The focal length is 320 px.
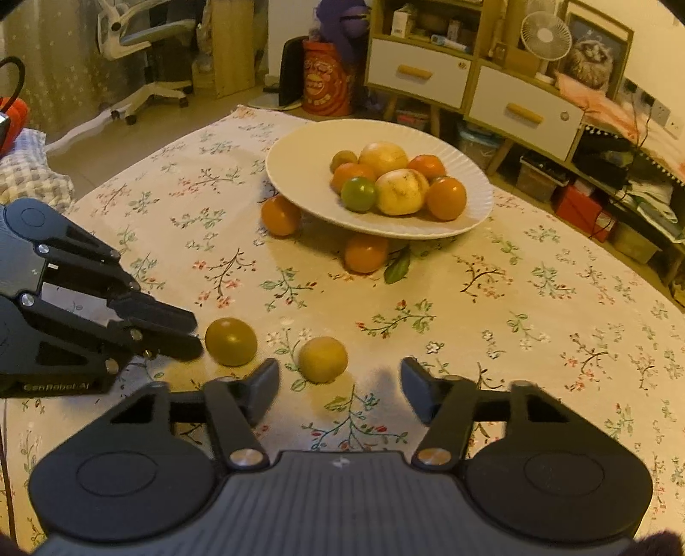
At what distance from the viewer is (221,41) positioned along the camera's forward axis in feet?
3.95

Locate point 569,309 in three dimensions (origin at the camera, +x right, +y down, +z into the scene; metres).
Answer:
(0.199, 0.017, 0.223)

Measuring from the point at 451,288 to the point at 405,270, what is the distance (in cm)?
3.8

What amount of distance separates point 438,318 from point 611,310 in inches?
7.83

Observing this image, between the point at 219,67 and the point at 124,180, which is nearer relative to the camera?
the point at 124,180

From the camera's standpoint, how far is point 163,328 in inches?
6.04

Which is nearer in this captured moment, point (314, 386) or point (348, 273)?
point (314, 386)

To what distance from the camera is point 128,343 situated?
12.5cm

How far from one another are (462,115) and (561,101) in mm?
351

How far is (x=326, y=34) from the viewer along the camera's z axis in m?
0.95

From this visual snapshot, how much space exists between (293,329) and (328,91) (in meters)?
1.27

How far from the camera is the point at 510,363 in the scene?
18.9 centimetres

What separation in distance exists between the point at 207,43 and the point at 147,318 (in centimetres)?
175.5

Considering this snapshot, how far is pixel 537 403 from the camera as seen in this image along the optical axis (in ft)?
0.24

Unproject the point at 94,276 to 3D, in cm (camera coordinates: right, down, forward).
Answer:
(-13.3, -0.8, 13.6)

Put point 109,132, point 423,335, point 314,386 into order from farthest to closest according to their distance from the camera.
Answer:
1. point 109,132
2. point 423,335
3. point 314,386

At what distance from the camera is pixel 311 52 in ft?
3.38

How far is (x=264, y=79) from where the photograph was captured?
4.910 feet

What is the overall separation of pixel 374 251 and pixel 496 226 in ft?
0.48

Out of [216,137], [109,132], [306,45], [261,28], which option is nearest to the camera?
[216,137]

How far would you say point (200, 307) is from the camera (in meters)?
0.21

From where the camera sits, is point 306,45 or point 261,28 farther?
point 261,28

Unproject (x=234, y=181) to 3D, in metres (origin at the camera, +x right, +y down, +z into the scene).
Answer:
(-0.109, -0.113, 0.306)
